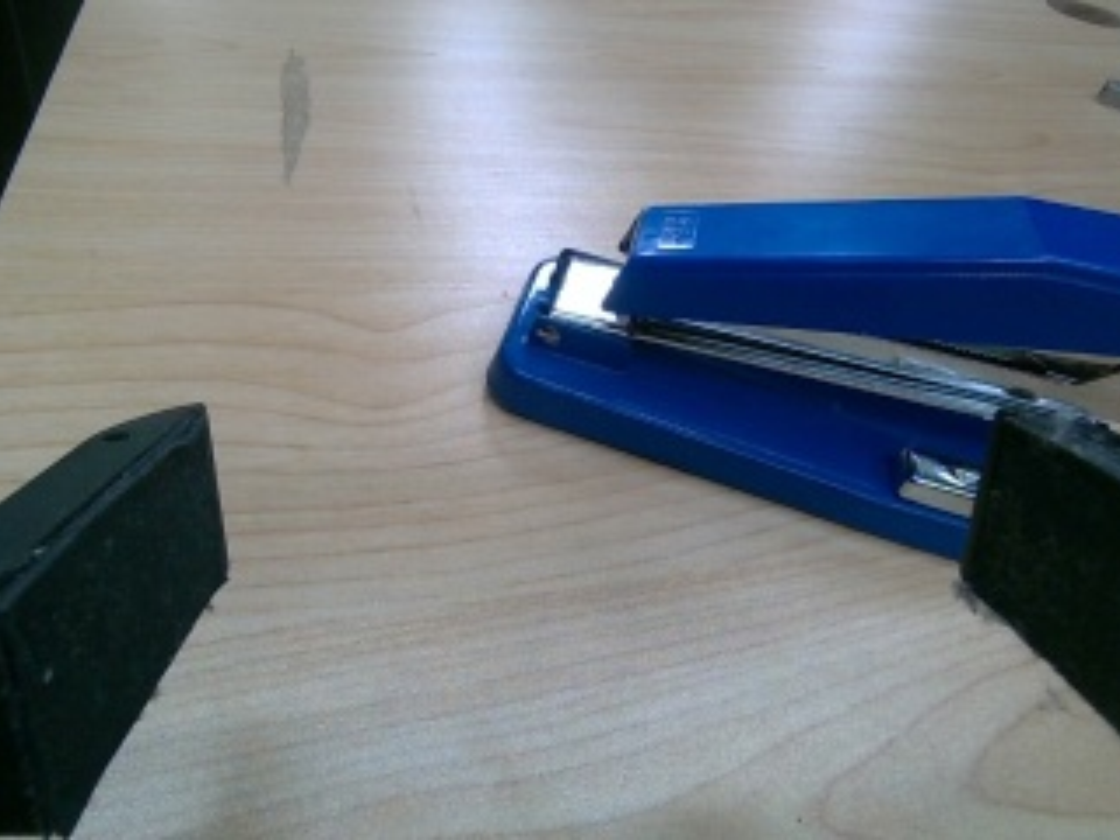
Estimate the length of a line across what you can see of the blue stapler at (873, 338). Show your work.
Physical size ≈ 6.5 cm
Opposite edges: (873, 201), (873, 530)
Size in the image = 530 − 201 = 329 px
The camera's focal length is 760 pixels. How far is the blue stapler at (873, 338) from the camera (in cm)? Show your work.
Depth = focal length × physical size / size in the image = 760 × 6.5 / 329 = 15.0 cm
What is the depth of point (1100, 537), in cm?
6.5
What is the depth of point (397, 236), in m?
0.203
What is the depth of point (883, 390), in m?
0.158
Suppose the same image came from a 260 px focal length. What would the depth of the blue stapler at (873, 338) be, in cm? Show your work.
Depth = focal length × physical size / size in the image = 260 × 6.5 / 329 = 5.1 cm
